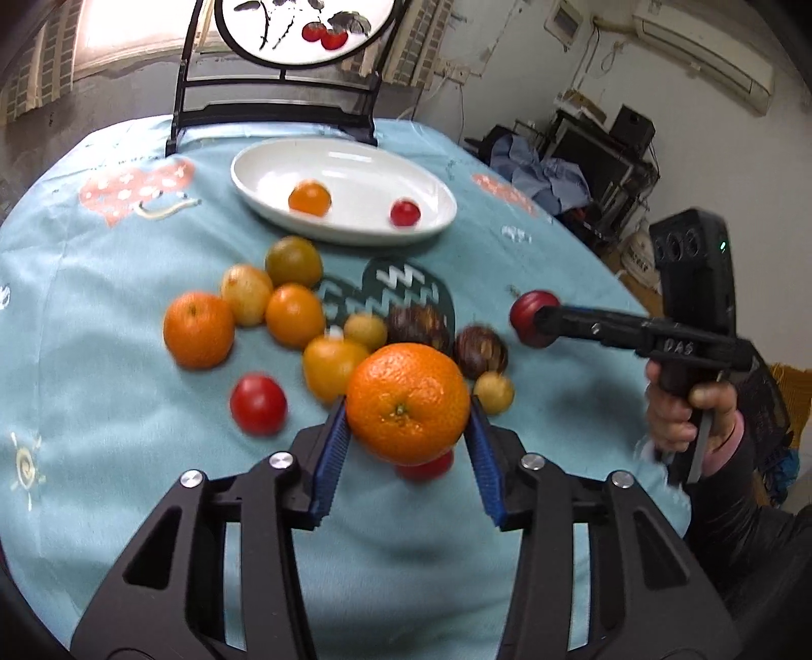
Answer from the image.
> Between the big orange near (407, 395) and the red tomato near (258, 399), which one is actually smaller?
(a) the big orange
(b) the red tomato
b
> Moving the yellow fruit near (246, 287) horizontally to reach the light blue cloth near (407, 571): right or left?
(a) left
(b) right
b
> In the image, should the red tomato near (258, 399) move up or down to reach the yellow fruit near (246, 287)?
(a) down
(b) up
b
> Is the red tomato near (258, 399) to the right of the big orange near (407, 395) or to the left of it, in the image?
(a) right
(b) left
b
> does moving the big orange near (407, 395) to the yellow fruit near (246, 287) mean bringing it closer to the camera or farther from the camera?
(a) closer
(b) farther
b
